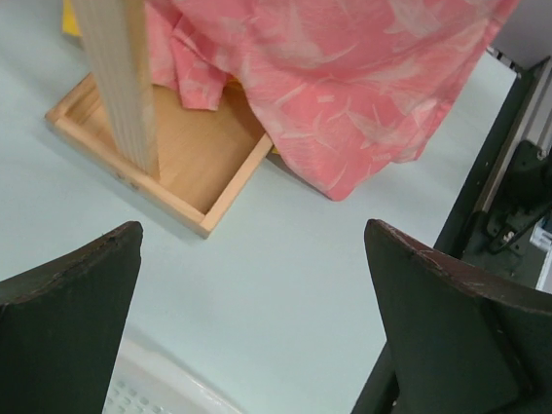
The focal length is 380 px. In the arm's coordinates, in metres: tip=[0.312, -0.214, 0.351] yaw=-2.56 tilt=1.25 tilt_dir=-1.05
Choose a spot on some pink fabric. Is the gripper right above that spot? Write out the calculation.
Pink fabric: pixel (352, 46)
Where the gripper would land: (213, 297)
Error right in the image ≈ 0.135 m
Error up in the image ≈ 0.249 m
Image right, in the arm's axes = (cos(yaw), sin(yaw)) = (cos(-2.56), sin(-2.56)) = (-0.836, -0.549)
Image up, in the arm's axes = (-sin(yaw), cos(yaw)) = (0.549, -0.836)
Move = error right × image right + error up × image up = 0.135 × (-0.836, -0.549) + 0.249 × (0.549, -0.836) = (0.024, -0.282) m
Target = tip + move = (0.312, -0.214) + (0.024, -0.282) = (0.336, -0.496) m
Distance to move = √(0.024² + (-0.282)²) = 0.283 m
Lined up (within 0.02 m)? 0.283 ≥ 0.02, so no
